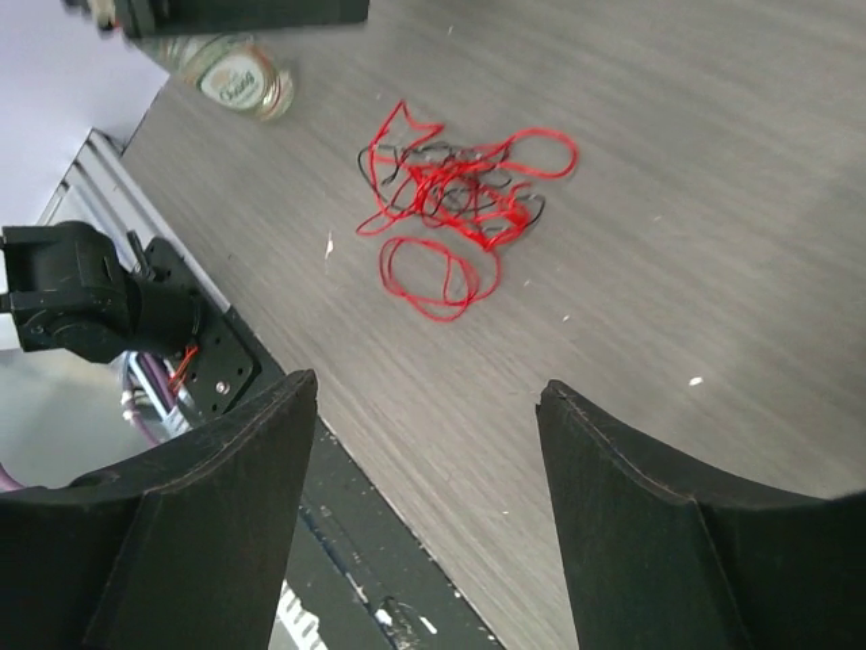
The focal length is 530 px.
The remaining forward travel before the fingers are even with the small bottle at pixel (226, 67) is 0.325 meters.
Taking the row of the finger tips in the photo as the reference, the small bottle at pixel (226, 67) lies above it.
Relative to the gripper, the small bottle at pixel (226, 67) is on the left.
